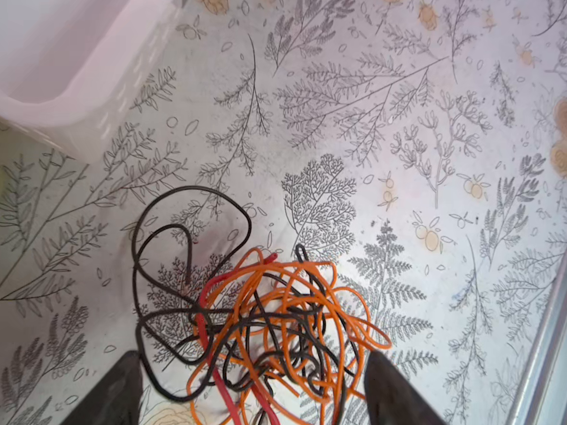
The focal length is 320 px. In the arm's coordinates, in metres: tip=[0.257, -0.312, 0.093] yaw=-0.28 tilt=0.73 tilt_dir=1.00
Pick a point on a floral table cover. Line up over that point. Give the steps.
Floral table cover: pixel (382, 84)
Spot straight below the gripper: (214, 323)
Offset right in the image ~ 0.119 m
Offset up in the image ~ 0.146 m
Image right, in the arm's axes = (cos(yaw), sin(yaw)) = (cos(-0.28), sin(-0.28)) = (0.961, -0.276)
Image up, in the arm's axes = (-sin(yaw), cos(yaw)) = (0.276, 0.961)
Move = offset right * image right + offset up * image up = 0.119 * (0.961, -0.276) + 0.146 * (0.276, 0.961) = (0.155, 0.107) m
New position = tip + move = (0.257, -0.312) + (0.155, 0.107) = (0.412, -0.205) m
Distance to move = sqrt(0.155**2 + 0.107**2) = 0.188 m
Lined up before the move (within 0.02 m)? 0.188 >= 0.02, so no
